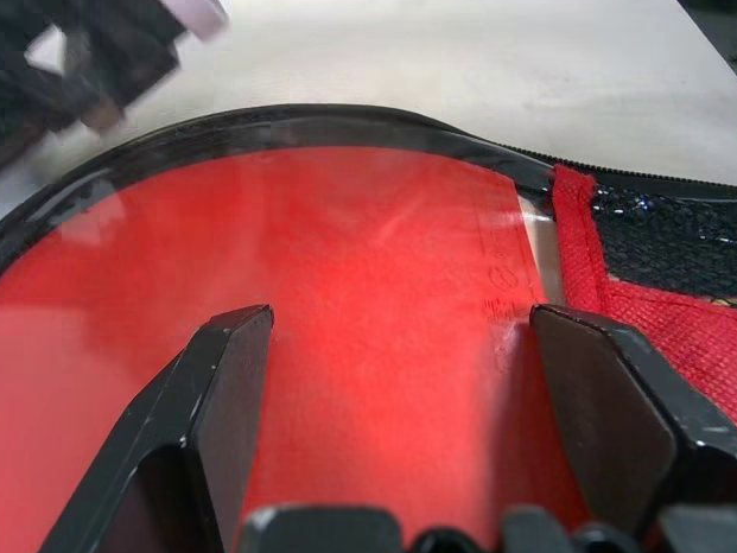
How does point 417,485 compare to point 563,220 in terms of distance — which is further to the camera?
point 563,220

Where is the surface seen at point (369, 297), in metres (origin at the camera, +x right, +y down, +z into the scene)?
(0.000, 0.005, 0.116)

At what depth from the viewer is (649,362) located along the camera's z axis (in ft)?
0.225

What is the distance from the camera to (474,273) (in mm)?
117

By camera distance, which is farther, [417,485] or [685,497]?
[417,485]

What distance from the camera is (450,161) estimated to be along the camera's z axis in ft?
0.455

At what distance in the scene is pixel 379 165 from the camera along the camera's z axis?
14.0 cm

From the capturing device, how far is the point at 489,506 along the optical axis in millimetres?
84

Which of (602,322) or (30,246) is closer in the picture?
(602,322)

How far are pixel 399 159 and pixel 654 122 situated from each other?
91 millimetres

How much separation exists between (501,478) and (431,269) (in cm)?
5.2

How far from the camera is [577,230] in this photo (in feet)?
0.400

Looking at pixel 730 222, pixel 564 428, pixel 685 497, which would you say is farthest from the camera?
pixel 730 222

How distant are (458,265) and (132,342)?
8.2cm

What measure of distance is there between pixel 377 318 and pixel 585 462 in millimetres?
53

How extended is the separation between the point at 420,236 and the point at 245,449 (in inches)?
2.83

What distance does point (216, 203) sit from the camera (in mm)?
138

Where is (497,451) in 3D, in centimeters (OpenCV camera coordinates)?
(2.5, 3.4, 9.0)

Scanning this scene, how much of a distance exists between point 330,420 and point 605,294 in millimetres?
69

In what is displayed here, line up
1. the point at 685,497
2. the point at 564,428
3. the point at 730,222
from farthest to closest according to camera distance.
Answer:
the point at 730,222 → the point at 564,428 → the point at 685,497

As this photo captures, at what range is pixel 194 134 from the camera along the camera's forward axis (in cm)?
14.7

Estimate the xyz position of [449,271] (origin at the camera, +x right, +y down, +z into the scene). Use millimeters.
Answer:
(20, -1, 119)

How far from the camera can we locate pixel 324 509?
2.20 inches
